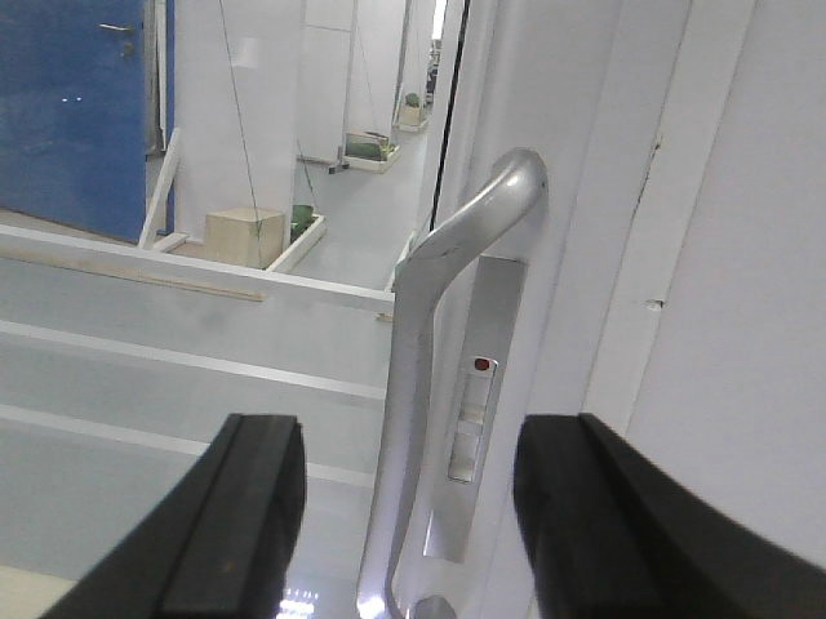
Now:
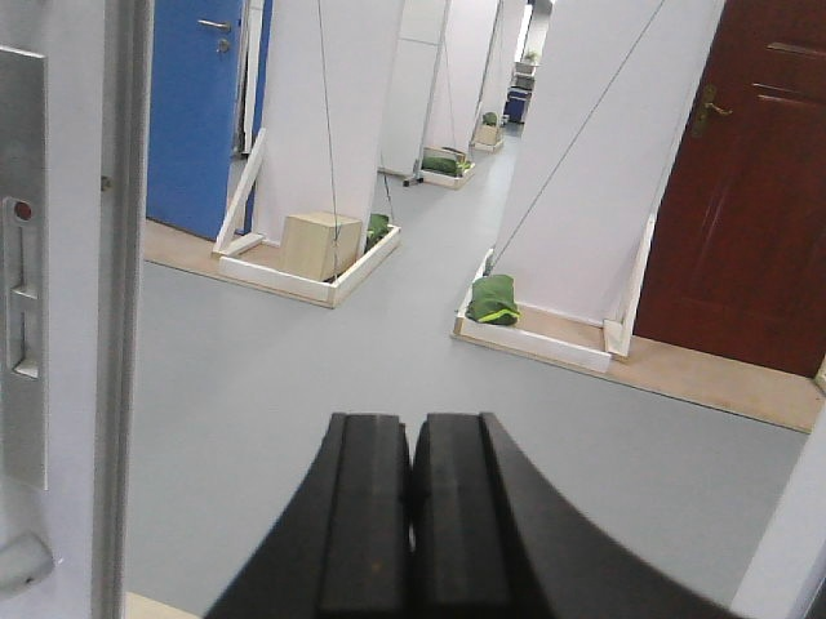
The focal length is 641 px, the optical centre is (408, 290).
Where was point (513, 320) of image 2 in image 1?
hidden
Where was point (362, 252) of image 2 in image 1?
[287, 244]
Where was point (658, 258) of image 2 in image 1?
hidden
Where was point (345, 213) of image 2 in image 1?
[266, 207]
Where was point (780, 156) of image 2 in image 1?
hidden
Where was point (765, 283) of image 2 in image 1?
hidden
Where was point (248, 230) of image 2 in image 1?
[170, 230]
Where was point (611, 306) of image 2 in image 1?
hidden
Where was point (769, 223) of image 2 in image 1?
hidden
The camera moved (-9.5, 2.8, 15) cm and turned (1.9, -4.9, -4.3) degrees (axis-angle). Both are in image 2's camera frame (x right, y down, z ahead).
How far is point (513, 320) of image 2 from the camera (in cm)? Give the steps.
Match in image 1: hidden, so can't triangulate
Depth ≈ 260.9 cm
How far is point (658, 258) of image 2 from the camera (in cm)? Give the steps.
Match in image 1: hidden, so can't triangulate
Depth ≈ 286.8 cm
